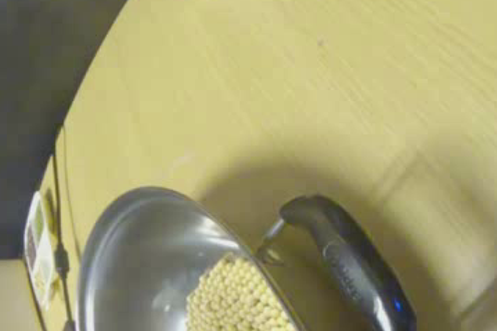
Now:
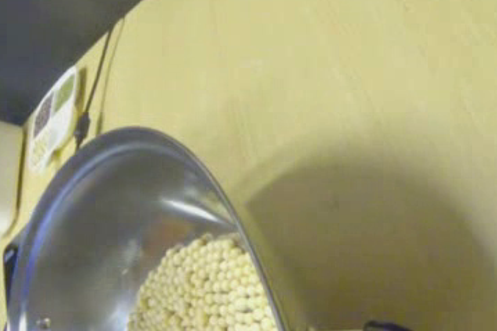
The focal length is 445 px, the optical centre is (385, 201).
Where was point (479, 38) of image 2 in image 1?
[430, 59]
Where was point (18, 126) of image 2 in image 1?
[16, 260]
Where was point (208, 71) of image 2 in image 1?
[149, 175]
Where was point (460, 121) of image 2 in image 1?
[444, 189]
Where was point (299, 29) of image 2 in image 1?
[218, 104]
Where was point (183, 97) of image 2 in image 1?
hidden
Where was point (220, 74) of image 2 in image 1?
[161, 176]
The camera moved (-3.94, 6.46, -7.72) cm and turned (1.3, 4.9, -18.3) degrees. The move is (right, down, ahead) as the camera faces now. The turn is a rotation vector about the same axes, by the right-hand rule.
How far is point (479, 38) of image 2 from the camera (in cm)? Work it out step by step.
Same point in image 1: (430, 59)
Lens distortion: too large to triangulate
Estimated depth ≈ 29.5 cm
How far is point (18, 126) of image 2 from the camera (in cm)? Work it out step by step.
Same point in image 1: (16, 260)
Lens distortion: too large to triangulate
Estimated depth ≈ 63.1 cm
